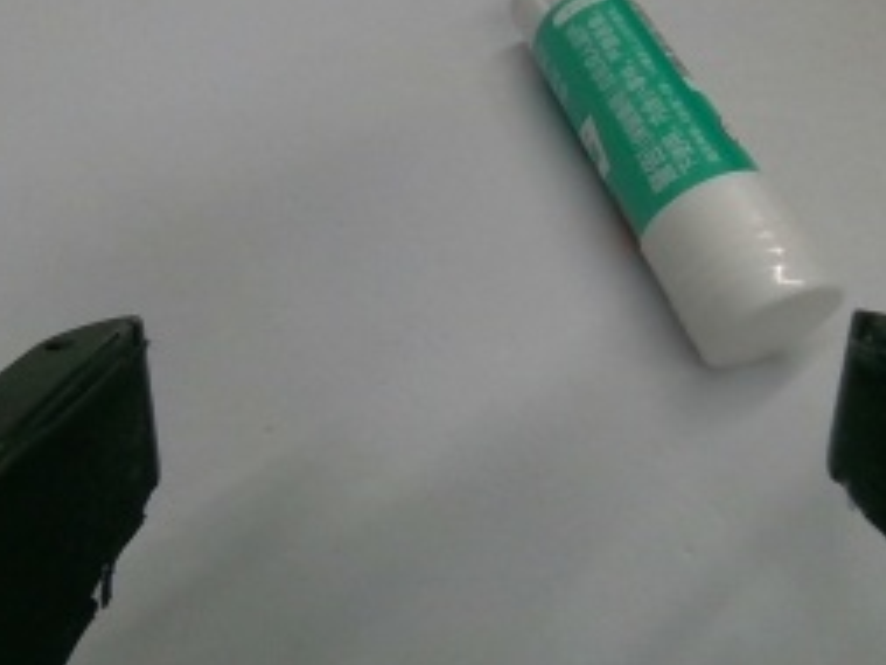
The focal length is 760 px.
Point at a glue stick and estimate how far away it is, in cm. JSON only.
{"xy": [751, 292], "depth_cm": 12.5}
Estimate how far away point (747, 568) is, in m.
0.123
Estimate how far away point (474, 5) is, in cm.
19.6
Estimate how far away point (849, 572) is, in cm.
12.3
